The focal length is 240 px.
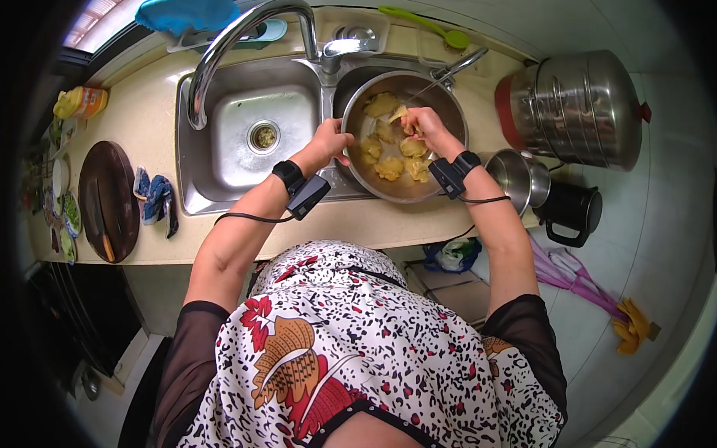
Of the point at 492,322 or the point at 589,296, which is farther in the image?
the point at 589,296

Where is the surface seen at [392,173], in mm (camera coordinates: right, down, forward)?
(76, -115, 525)

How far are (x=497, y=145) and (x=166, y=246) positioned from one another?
971mm

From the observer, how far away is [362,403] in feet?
0.472

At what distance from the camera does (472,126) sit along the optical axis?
535mm

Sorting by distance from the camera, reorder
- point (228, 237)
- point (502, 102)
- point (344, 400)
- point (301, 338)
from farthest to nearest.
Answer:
1. point (502, 102)
2. point (228, 237)
3. point (301, 338)
4. point (344, 400)

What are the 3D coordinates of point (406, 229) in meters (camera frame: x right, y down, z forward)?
(0.123, 0.013, 0.596)

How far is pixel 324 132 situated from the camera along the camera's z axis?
15.22 inches

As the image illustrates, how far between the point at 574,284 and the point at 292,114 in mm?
1148

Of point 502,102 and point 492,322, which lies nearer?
point 492,322

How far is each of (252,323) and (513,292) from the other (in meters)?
0.306

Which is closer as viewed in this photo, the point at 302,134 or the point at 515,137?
the point at 515,137

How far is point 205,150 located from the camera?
55.3 centimetres

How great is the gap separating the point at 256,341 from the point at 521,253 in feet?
1.184

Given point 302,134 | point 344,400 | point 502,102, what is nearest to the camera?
point 344,400

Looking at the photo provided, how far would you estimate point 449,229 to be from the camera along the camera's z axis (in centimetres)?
60.3

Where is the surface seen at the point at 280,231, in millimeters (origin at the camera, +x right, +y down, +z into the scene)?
(-186, 19, 541)

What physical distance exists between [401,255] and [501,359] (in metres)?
1.396

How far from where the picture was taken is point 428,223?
59.4cm

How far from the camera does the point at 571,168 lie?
600 mm

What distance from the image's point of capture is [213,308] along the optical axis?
213mm

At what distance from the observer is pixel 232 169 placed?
65.2cm

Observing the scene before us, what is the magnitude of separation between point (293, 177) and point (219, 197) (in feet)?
1.273
